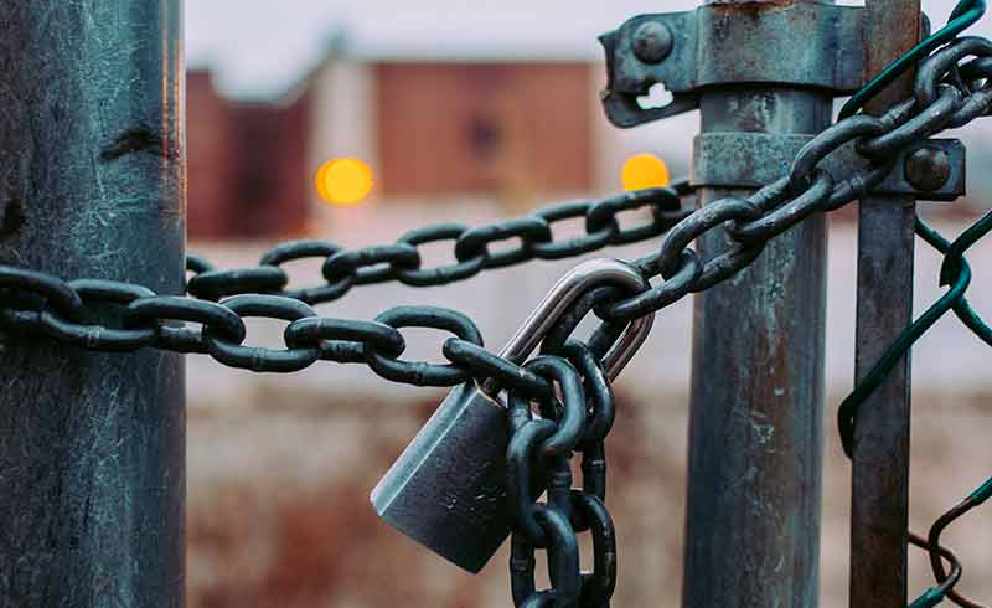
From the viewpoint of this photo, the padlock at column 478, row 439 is 571 mm away.
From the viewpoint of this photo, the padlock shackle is 566 mm away.
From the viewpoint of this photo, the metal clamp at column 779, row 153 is 606 mm away.
